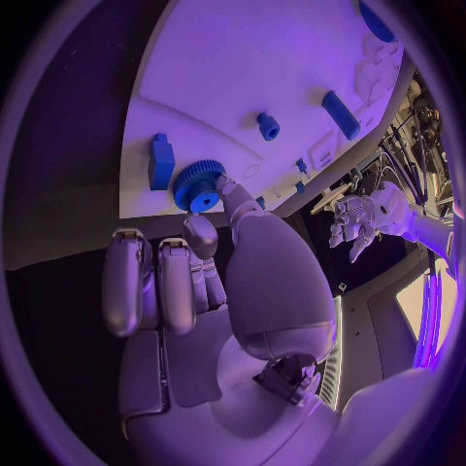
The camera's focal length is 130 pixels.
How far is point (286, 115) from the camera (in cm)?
8.5
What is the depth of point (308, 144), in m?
0.154
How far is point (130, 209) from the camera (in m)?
0.113
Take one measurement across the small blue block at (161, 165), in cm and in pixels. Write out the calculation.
Real span ≈ 3.1 cm
Edge pixels: (161, 133), (161, 189)
Span in the image = 189 - 133 = 56 px
